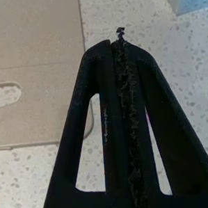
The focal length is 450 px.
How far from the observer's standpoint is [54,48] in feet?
1.11

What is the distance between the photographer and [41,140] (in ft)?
1.01

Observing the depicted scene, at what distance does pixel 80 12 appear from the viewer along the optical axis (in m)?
0.35

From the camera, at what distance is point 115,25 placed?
1.141 feet

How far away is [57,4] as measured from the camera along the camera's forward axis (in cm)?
35.3

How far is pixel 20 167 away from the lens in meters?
0.30

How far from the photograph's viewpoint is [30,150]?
31.0cm

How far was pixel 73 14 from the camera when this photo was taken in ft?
1.15

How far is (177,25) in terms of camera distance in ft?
1.14
